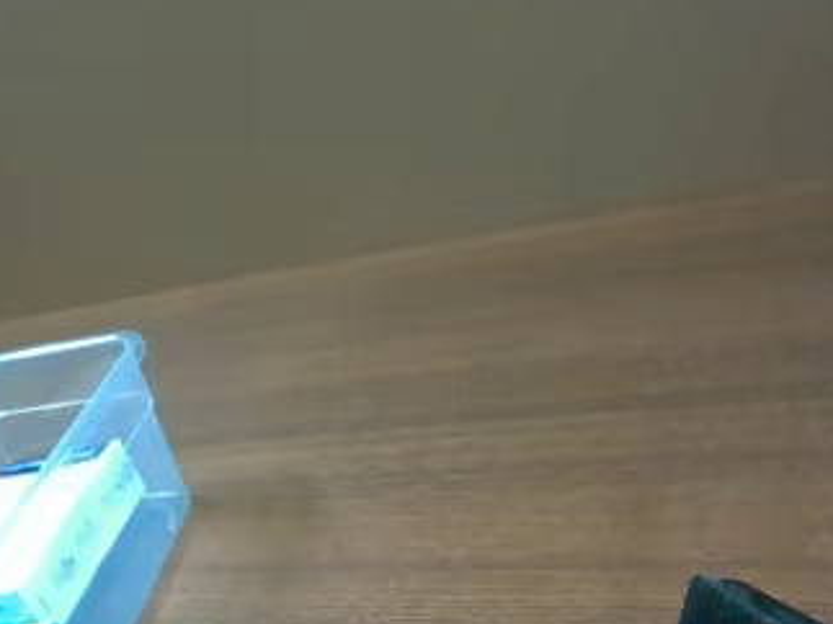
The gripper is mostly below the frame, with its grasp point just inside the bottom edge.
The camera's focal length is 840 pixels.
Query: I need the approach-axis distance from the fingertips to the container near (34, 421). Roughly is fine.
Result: 31 centimetres
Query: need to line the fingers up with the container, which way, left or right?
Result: left
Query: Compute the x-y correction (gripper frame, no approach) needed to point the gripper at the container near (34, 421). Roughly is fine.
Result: left by 14 centimetres, down by 17 centimetres
